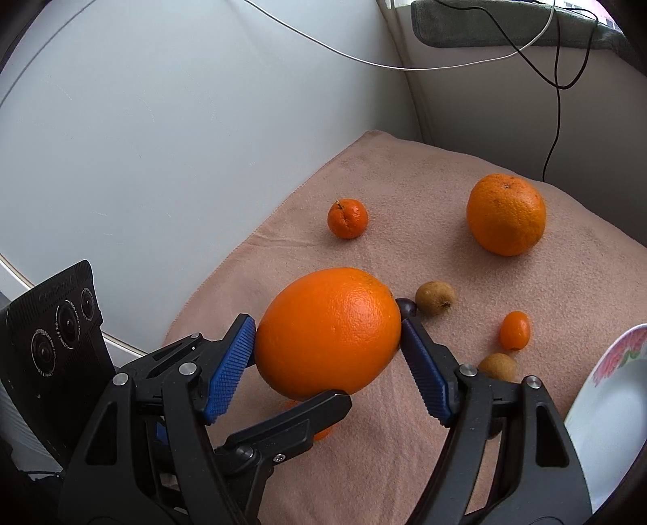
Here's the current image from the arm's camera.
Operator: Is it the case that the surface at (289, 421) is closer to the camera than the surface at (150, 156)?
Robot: Yep.
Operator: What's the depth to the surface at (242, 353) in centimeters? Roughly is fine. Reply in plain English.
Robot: The surface at (242, 353) sits 10 cm from the camera.
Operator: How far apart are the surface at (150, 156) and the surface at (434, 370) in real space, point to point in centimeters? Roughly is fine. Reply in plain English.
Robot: The segment joining the surface at (150, 156) and the surface at (434, 370) has a length of 28 cm.
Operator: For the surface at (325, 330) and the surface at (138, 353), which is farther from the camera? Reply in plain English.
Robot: Ranking the surface at (325, 330) and the surface at (138, 353) by depth, the farther comes out as the surface at (138, 353).
